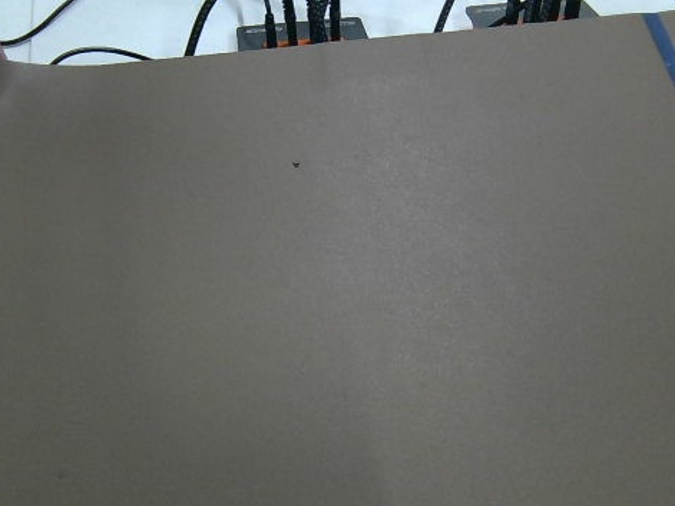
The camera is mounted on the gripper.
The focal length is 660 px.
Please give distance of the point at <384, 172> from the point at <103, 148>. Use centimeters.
14.1 cm
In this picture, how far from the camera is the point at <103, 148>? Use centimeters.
33.4 cm
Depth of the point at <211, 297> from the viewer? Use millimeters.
297 mm
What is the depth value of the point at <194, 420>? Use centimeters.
27.0 cm
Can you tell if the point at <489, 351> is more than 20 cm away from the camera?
Yes
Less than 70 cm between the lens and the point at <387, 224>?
Yes
